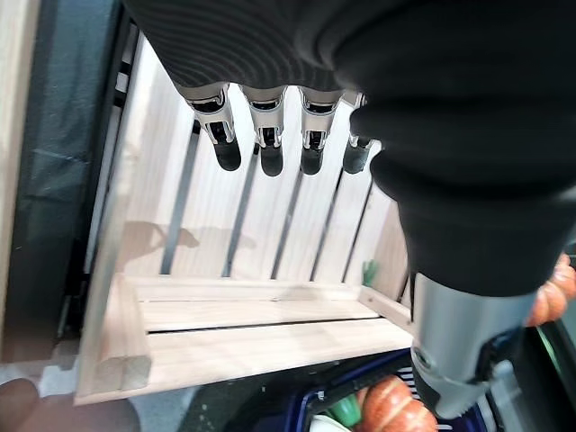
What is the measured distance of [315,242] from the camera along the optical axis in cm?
41.4

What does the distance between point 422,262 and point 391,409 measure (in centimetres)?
58.9

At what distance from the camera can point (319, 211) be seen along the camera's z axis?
1.323 feet

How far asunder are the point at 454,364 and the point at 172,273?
287mm

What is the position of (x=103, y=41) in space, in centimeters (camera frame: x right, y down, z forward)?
(-11.1, -11.1, 16.3)

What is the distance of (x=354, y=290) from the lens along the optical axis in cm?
46.7

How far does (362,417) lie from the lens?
0.559 metres

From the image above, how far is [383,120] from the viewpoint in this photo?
60 mm

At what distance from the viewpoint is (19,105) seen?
5.79 inches

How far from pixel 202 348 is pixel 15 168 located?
0.173 meters

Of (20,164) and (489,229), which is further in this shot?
(20,164)

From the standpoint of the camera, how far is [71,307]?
21.2 cm

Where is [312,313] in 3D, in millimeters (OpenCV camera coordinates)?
(24, 104, 363)

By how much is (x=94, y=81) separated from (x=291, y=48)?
16.1 centimetres

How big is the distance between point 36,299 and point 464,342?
0.832 feet

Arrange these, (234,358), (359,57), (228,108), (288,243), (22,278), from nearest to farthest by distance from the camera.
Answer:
(359,57)
(228,108)
(22,278)
(234,358)
(288,243)

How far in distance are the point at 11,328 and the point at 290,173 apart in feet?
0.960

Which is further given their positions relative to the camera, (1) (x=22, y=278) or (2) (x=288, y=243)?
(2) (x=288, y=243)

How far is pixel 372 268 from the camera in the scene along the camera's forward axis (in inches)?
19.39

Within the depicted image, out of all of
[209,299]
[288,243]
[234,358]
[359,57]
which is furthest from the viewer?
[288,243]

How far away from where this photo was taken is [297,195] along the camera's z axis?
14.85 inches

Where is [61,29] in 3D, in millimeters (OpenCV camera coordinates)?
(-123, -108, 147)

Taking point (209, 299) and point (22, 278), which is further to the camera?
point (209, 299)
